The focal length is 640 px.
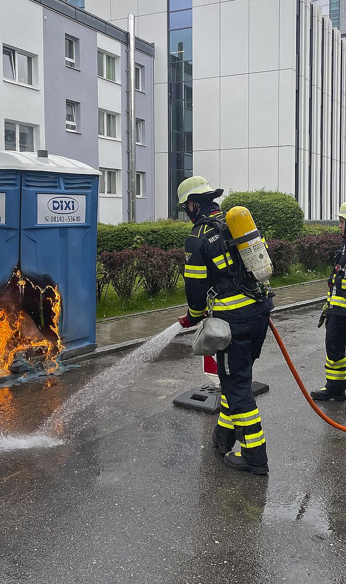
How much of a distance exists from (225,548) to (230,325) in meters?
1.45

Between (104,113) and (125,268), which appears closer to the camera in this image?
(125,268)

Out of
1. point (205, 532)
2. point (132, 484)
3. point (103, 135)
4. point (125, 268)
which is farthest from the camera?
point (103, 135)

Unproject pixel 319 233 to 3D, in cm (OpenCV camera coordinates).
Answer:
(426, -171, 1846)

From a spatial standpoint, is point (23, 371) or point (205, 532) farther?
point (23, 371)

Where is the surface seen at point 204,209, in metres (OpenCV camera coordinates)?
(0.22, -0.58, 4.47)

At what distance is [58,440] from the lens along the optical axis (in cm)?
491

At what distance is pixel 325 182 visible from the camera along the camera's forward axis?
1351 inches

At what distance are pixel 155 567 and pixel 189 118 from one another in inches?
1213

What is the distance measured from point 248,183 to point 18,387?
82.4 feet

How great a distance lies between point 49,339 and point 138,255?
396 centimetres

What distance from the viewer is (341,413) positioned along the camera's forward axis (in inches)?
220

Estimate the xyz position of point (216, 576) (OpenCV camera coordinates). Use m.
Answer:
(0.20, 1.35, 3.04)

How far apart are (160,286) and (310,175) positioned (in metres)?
22.6

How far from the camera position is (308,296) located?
42.8 ft

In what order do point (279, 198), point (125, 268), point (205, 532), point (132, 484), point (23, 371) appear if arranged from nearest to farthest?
point (205, 532) < point (132, 484) < point (23, 371) < point (125, 268) < point (279, 198)

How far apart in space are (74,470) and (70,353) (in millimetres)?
3208

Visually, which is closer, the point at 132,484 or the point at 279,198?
the point at 132,484

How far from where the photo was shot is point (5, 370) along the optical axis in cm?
679

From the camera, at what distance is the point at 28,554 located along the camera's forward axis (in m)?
3.26

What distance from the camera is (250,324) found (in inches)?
167

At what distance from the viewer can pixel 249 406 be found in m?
4.20

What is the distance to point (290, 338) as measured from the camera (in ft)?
29.7
